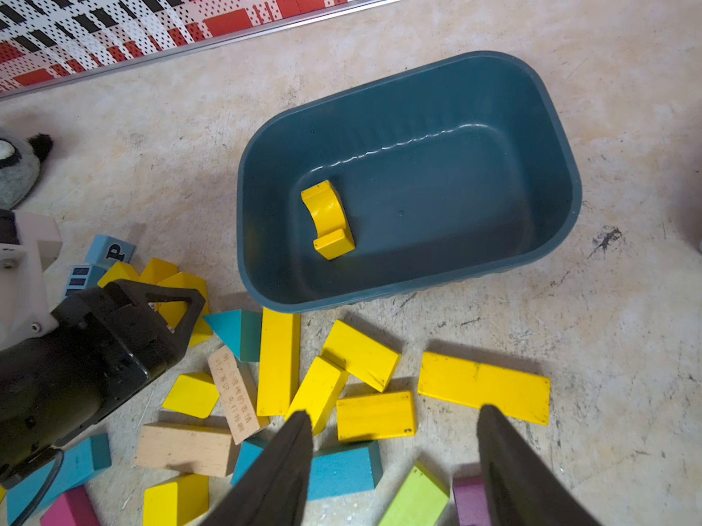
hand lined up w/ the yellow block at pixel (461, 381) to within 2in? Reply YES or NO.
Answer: NO
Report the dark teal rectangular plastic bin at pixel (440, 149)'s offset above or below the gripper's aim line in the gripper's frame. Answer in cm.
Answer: up 5.0cm
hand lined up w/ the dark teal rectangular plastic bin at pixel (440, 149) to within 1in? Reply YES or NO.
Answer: NO
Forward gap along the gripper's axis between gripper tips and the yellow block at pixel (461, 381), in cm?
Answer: about 9.9cm
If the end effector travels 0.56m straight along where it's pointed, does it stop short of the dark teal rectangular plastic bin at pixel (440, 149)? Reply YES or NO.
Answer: NO
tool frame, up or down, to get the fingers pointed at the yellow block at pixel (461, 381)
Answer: down
